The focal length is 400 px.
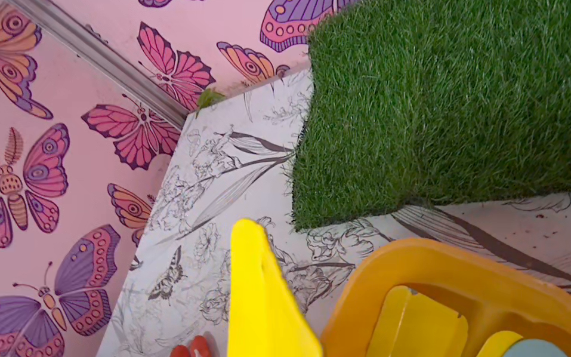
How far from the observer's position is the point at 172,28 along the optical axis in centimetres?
67.2

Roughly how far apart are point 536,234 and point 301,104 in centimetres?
34.2

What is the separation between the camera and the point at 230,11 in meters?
0.607

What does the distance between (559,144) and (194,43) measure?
0.555 meters

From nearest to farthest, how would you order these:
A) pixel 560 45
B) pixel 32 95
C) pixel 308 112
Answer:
pixel 560 45 → pixel 308 112 → pixel 32 95

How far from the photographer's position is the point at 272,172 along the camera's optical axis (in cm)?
53.2

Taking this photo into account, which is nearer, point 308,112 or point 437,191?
point 437,191

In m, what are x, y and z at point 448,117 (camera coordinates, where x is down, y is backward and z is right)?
(-0.046, -0.352, 0.139)

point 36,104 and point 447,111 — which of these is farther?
point 36,104

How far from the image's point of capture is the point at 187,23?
65.5cm

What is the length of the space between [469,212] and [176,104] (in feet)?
2.136

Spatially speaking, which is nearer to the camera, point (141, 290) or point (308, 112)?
point (308, 112)

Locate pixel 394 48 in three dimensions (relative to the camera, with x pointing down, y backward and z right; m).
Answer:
(-0.118, -0.428, 0.110)

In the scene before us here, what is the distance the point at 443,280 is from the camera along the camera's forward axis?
276 mm

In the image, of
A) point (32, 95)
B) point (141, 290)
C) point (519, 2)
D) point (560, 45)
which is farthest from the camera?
point (32, 95)

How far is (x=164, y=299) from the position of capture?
1.853 ft

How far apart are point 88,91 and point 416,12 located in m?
0.585

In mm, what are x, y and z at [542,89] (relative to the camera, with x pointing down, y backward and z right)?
(-60, -310, 193)

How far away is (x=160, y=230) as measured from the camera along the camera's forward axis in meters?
0.670

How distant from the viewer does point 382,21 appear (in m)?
0.450

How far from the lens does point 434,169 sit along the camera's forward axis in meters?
0.338

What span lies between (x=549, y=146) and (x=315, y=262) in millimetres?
222

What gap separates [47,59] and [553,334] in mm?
786
